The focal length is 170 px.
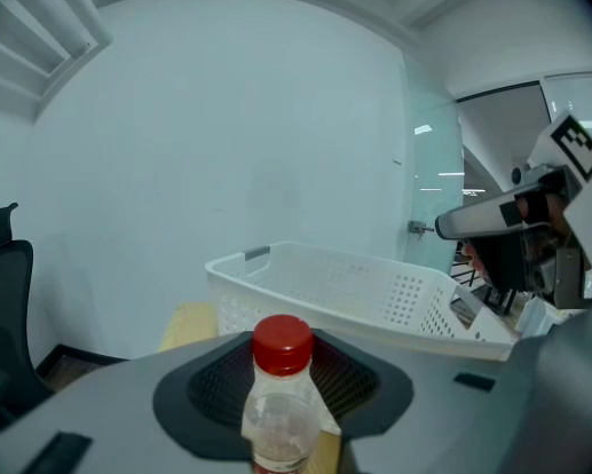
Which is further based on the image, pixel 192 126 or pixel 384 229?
pixel 384 229

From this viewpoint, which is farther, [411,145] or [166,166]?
[411,145]

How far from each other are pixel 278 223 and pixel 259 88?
662mm

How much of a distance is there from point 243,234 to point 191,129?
52.4 cm

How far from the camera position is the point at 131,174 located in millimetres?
544

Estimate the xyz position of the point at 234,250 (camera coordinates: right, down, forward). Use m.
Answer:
(-0.285, 0.060, 0.765)

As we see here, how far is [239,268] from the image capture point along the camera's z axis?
0.255m

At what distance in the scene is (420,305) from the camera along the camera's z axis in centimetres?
30.5

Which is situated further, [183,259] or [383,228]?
[383,228]

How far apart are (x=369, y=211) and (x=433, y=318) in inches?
32.16

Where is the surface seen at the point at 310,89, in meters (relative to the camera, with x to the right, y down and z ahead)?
(0.090, -0.758, 0.748)

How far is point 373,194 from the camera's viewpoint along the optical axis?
3.238 ft

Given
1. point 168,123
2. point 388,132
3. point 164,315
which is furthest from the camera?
point 388,132

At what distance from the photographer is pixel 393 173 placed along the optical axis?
1.013 meters

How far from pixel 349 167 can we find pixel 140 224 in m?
1.074

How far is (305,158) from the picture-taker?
808 millimetres

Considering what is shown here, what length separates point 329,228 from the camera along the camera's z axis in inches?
36.26

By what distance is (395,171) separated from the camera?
101.6 centimetres

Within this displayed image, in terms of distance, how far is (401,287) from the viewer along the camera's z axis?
32.8 centimetres

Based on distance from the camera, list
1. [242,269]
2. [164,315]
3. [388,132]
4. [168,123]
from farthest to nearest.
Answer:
[388,132] > [164,315] > [168,123] > [242,269]

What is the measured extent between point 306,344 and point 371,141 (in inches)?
44.60

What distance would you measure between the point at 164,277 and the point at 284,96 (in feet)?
3.426

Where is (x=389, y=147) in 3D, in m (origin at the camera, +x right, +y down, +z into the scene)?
(0.596, -0.568, 0.972)
